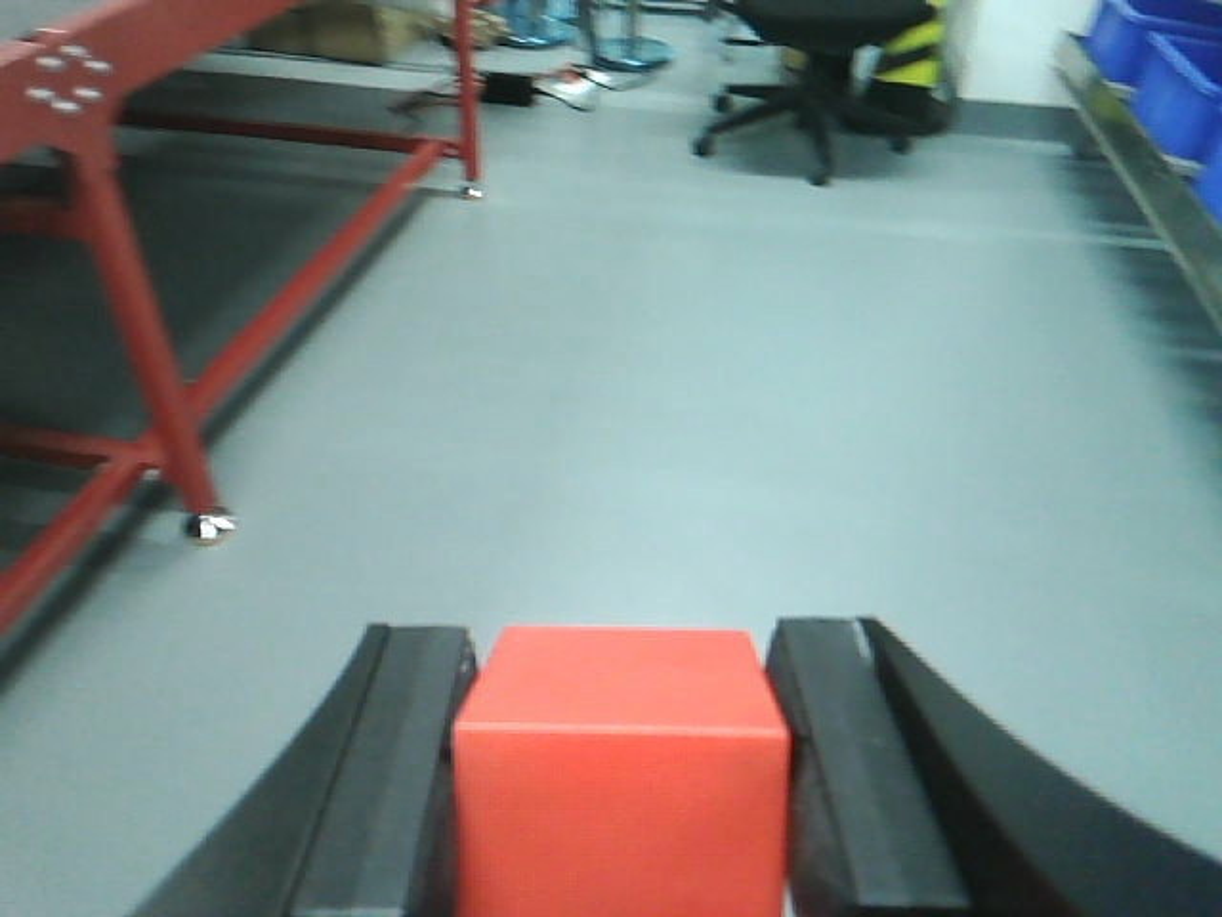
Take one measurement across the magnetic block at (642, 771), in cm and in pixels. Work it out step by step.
Actual size ≈ 3.6 cm
Endpoints: (453, 771), (789, 771)
Size in the image = 789 − 453 = 336 px
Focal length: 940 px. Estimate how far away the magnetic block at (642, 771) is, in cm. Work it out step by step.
Distance = focal length × actual size / size in the image = 940 × 3.6 / 336 = 10.1 cm
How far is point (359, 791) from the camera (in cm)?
8.2
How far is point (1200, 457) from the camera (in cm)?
170.4
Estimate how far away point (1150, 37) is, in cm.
213.5
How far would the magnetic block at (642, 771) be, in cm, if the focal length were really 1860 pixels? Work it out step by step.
Distance = focal length × actual size / size in the image = 1860 × 3.6 / 336 = 19.9 cm
